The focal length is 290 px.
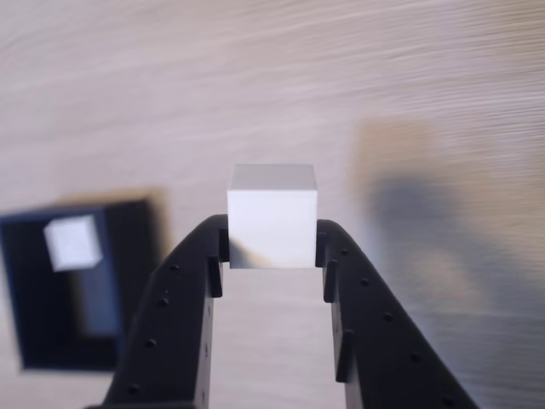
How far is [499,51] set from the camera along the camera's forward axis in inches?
7.34

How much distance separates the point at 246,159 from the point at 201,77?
7.7 cm

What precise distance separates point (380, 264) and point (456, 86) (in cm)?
12.8

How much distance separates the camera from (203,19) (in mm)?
238

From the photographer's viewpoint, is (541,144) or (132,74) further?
(132,74)

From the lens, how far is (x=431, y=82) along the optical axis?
19.9 cm

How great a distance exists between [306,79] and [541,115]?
0.495 ft

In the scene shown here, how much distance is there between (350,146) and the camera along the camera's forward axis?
8.31 inches

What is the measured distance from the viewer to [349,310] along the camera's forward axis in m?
0.076

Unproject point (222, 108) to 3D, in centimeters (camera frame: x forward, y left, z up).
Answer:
(23.5, 3.8, 7.9)

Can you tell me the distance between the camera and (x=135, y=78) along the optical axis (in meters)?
0.255

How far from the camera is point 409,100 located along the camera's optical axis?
7.98 inches

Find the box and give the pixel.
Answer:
(128, 281)

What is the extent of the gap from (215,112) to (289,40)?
0.252 feet

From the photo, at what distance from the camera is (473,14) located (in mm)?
189

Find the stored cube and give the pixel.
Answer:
[74, 243]

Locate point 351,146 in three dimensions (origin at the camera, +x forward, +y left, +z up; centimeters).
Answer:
(21.1, -5.7, 4.4)

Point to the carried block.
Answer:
[272, 216]

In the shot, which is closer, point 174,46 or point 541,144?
point 541,144
